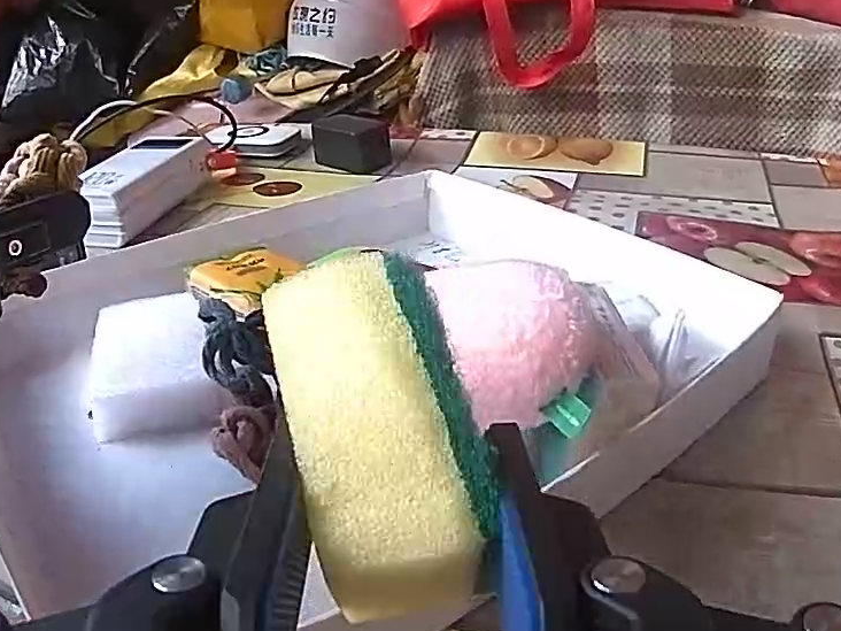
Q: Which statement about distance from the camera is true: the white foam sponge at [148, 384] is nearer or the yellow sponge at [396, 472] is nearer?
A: The yellow sponge is nearer
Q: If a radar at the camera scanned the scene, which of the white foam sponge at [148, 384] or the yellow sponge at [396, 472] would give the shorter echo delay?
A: The yellow sponge
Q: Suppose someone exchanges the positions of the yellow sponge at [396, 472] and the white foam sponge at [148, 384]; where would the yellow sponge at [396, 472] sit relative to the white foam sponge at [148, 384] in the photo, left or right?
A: Left
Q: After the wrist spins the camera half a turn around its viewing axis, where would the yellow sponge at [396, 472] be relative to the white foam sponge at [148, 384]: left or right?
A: Left
